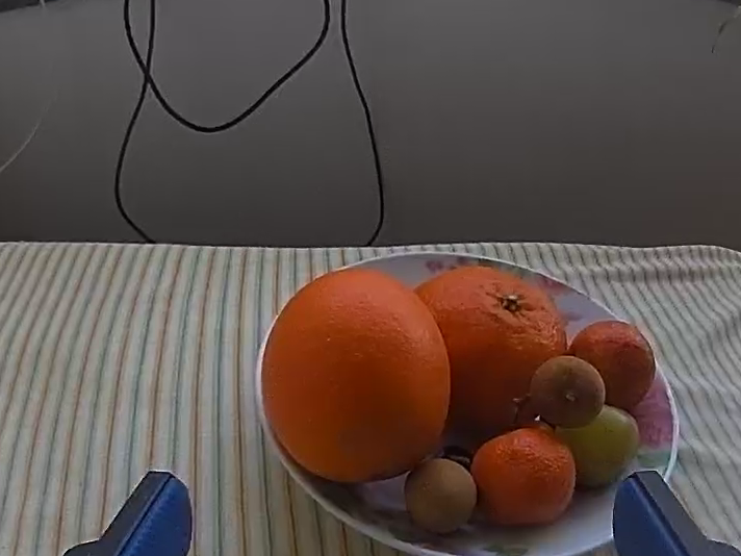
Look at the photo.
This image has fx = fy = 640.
Q: Which would survive longer if the image were gradually cropped from the right: the greenish fruit at [603, 450] or the small round brown fruit at [441, 491]?
A: the small round brown fruit
Q: If the aim is to nudge the greenish fruit at [603, 450] so it ends up nearer the small round brown fruit at [441, 491], should the gripper contact the greenish fruit at [603, 450] on its left or right side from the camera's perspective?
A: right
